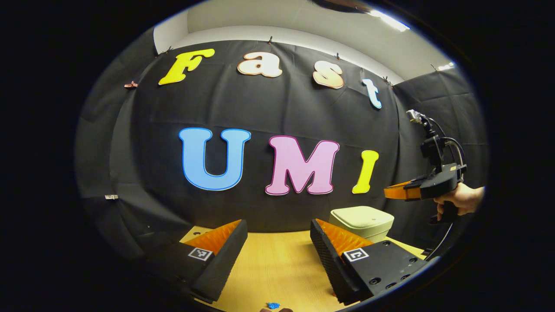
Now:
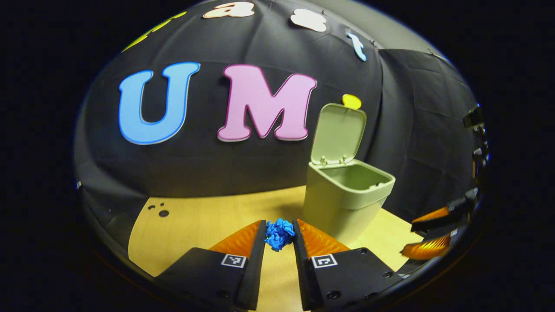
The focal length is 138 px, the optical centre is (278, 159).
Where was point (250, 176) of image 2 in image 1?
[286, 220]
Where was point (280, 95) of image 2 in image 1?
[311, 160]
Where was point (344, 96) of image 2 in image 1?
[363, 152]
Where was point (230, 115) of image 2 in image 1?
[275, 176]
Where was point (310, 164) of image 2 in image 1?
[333, 210]
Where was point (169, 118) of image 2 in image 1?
[229, 174]
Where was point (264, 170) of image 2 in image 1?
[297, 216]
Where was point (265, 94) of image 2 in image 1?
[300, 161]
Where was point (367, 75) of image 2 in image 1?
[384, 123]
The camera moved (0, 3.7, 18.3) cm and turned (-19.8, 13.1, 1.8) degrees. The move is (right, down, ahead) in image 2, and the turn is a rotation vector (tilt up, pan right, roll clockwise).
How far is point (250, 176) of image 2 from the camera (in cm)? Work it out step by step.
Same point in image 1: (286, 220)
Lens distortion: too large to triangulate
Depth by eye ≈ 57.2 cm
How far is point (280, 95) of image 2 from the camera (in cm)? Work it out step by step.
Same point in image 1: (311, 160)
Lens distortion: too large to triangulate
Depth by eye ≈ 45.5 cm
